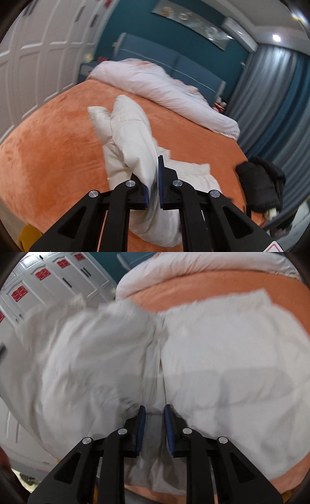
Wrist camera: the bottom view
**Is it the case that the point at (89, 285) lies farther from the camera than the point at (182, 287)? True or false?**
True

**What's the straight distance from the point at (89, 285) over to the point at (167, 421)? (in m) Just the number.**
1.904

**how far away is the point at (151, 278) from the camera in this shot
(in m) Just the number.**
0.656

**Find the distance between the point at (172, 291) and the camera. (in m) Just the number.**
0.467

**Estimate the distance between the camera and the point at (131, 293). (in m) Just the number.**
0.808

**Which is closer to the camera if you compare the point at (187, 284) and the point at (167, 421)?**
point at (167, 421)

**what is distance between the point at (131, 293) and the point at (187, 284)
(in m) Just the number.**
0.570

**Give the 3D distance separating the point at (151, 278) and the point at (172, 291). (in m) Just the number.**
0.386

